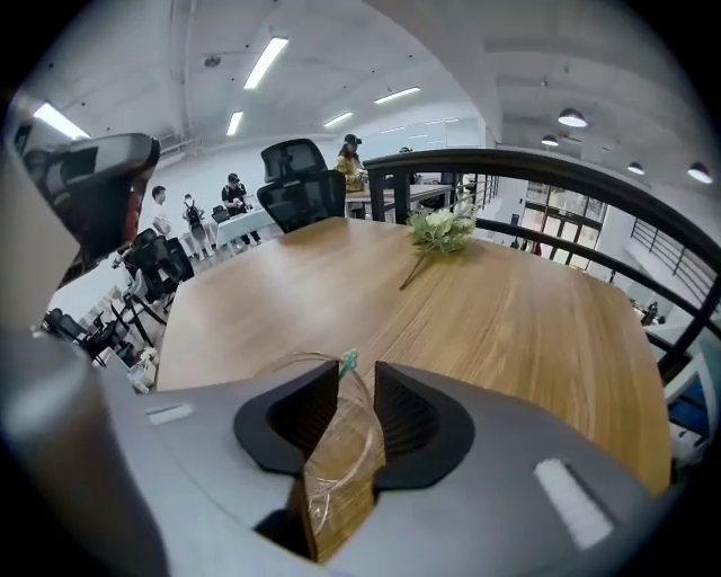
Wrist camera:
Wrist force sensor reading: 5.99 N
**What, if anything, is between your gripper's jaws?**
A clear, thin plastic-looking item with a small teal piece at its top is between the jaws.

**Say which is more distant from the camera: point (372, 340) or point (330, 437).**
Point (372, 340).

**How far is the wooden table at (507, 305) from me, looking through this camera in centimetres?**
24.0 centimetres.

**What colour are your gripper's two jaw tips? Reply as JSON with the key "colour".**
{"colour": "black"}

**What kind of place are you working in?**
A bright, open office-like room

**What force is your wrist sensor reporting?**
5.99 N

